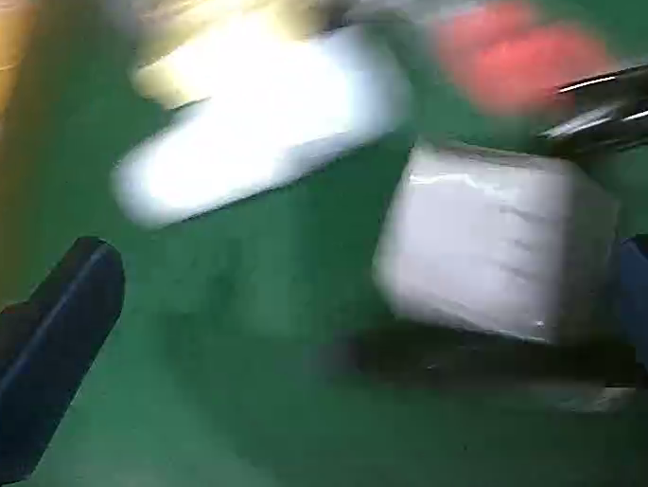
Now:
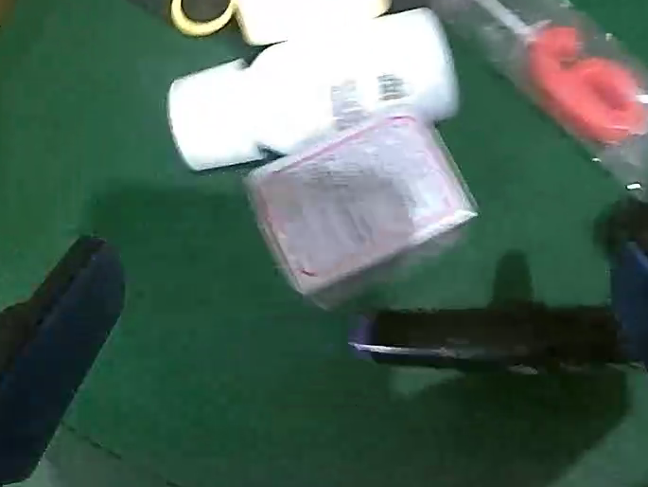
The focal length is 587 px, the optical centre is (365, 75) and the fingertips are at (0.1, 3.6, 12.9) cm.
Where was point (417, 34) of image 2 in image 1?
[341, 55]
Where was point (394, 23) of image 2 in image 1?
[318, 47]
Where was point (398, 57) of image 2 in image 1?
[326, 83]
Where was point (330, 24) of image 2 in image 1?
[260, 63]
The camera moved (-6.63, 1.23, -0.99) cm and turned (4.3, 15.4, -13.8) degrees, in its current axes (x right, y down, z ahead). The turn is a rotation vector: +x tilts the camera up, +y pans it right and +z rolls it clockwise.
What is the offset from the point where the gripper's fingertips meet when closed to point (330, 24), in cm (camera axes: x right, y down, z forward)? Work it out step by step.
Match in image 1: (260, 63)
Lens distortion: small
Without the rotation = (260, 63) rotated by (-4.3, -15.4, 13.8) degrees = (87, 61)
Shift in x = 87 - 330 = -243 px
Pixels from centre = 87 - 365 = -278 px
Depth = (focal length × move right - pixels from centre × move ahead) / shift = (587 × (-6.63) - (-278) × (-0.99)) / (-243) = (-3891.81 - 275.22) / (-243) = -4167.03 / (-243) = 17.1 cm
Right of the camera = (x - centre x) × depth / focal length = (330 - 365) × 17.1 / 587 = -1.0 cm
Down from the camera = (y - centre y) × depth / focal length = (24 - 75) × 17.1 / 587 = -1.5 cm
From the fingertips = (right, down, depth) - fingertips = (-1.0, -1.5, 17.1) - (0.1, 3.6, 12.9) = (-1.1, -5.1, 4.2) cm
Would closing now pinch that exact spot? no
